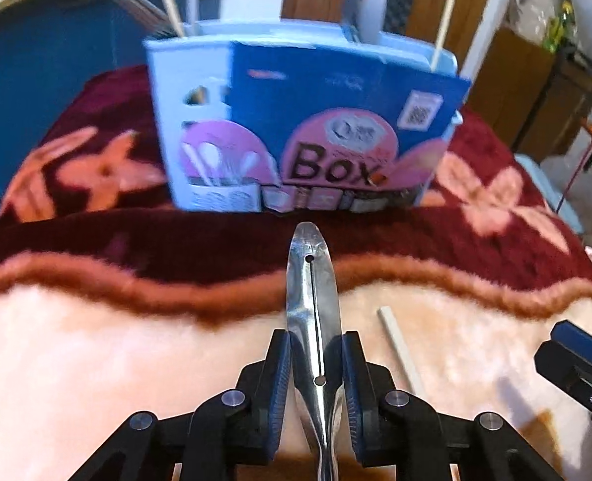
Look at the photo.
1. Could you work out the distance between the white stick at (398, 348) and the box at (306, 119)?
Around 120 mm, point to point.
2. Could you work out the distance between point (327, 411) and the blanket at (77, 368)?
Around 121 mm, point to point.
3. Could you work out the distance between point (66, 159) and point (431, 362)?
Around 316 mm, point to point.
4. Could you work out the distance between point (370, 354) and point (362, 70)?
Around 132 mm, point to point.
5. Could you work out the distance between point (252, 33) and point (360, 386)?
Around 199 mm, point to point.
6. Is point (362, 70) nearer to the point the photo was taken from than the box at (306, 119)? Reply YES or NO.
YES
